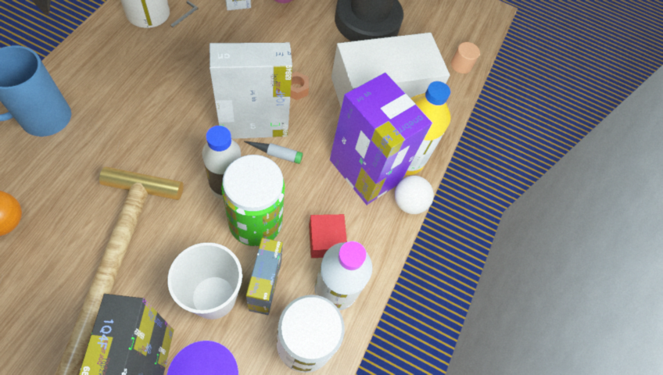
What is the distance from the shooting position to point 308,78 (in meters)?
0.800

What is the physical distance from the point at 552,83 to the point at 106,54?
5.283ft

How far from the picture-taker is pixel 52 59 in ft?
2.567

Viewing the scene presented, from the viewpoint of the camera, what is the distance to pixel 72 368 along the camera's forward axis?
566mm

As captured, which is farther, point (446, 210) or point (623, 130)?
point (446, 210)

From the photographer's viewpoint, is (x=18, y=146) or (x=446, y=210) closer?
(x=18, y=146)

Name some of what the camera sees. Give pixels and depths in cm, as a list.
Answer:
- marker (278,151): 73.5 cm
- hammer (113,254): 63.0 cm
- block (326,233): 66.5 cm
- nut (301,81): 80.9 cm

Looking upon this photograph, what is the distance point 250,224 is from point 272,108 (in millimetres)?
185

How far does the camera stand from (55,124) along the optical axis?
0.712 metres

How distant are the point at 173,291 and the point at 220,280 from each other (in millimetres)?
108

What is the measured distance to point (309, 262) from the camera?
0.681 meters

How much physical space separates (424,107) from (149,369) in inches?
17.97

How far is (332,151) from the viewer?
73.2cm

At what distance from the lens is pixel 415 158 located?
0.718 m

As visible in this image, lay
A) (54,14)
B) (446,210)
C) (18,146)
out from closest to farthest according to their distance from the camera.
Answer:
1. (18,146)
2. (446,210)
3. (54,14)

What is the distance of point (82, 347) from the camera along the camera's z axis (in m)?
0.579

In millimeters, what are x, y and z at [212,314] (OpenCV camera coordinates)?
(-140, 149, 568)

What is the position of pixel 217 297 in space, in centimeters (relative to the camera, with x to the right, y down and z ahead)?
(-15.1, 14.6, 64.1)
